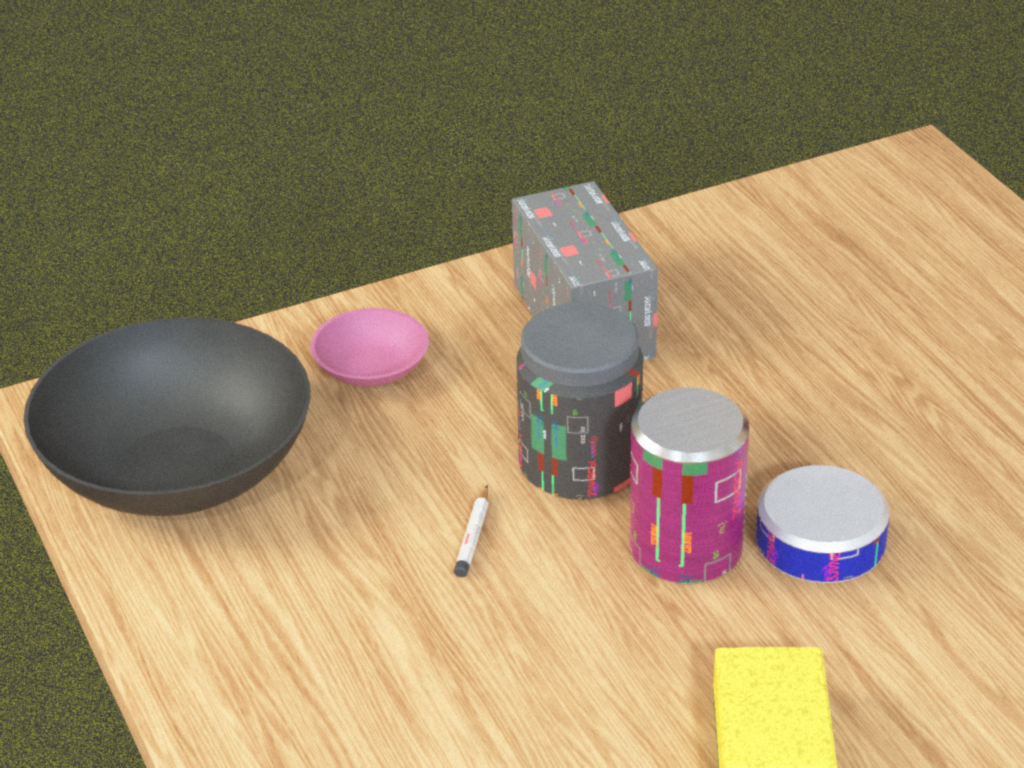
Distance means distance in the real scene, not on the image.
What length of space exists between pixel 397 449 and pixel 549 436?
0.133 m

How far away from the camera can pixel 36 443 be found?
4.936 ft

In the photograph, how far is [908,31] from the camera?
339.9 cm

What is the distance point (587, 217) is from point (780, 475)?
274mm

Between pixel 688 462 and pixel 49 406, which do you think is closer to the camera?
pixel 688 462

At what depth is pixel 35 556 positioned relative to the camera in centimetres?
250.5

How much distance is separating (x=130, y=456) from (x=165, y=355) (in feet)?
0.273

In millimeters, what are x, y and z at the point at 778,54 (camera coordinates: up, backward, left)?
(491, -3353, -397)

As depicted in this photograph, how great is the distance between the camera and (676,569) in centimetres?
144.2

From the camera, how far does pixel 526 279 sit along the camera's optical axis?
5.524 feet

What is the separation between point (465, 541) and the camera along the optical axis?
147.8cm

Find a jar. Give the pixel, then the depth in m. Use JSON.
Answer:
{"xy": [578, 399], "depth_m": 1.462}

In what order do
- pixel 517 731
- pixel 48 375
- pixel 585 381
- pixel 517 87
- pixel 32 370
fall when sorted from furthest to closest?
pixel 517 87 → pixel 32 370 → pixel 48 375 → pixel 585 381 → pixel 517 731

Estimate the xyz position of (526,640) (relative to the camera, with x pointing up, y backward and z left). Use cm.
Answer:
(-16.1, -141.6, -0.9)

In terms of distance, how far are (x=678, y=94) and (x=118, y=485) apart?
73.59 inches

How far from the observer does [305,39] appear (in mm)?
3419

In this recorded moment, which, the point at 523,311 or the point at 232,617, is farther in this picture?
the point at 523,311

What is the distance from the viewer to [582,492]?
1510 mm
